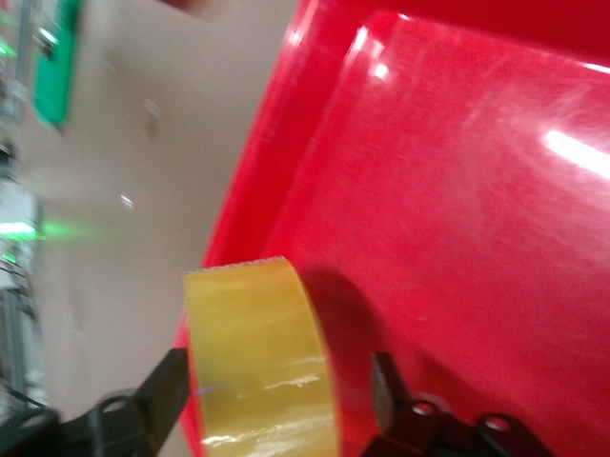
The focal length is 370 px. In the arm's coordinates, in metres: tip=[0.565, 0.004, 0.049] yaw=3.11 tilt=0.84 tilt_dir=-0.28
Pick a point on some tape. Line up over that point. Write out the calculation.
Tape: pixel (258, 362)
Spot straight below the gripper: (355, 344)
Error right in the picture ≈ 0.023 m (as if seen from straight overhead; perspective puts the point's pixel left of the landing spot)
Error up in the picture ≈ 0.012 m (as if seen from straight overhead; perspective puts the point's pixel below the landing spot)
Picture right, in the arm's axes = (cos(yaw), sin(yaw)) = (cos(3.11), sin(3.11)) = (-1.000, 0.032)
Picture up, in the arm's axes = (-sin(yaw), cos(yaw)) = (-0.032, -1.000)
Move = error right × picture right + error up × picture up = 0.023 × (-1.000, 0.032) + 0.012 × (-0.032, -1.000) = (-0.023, -0.011) m
New position = tip + move = (0.565, 0.004) + (-0.023, -0.011) = (0.542, -0.007) m
Distance to move = √((-0.023)² + (-0.011)²) = 0.025 m
Lined up already (within 0.02 m)? 0.025 ≥ 0.02, so no
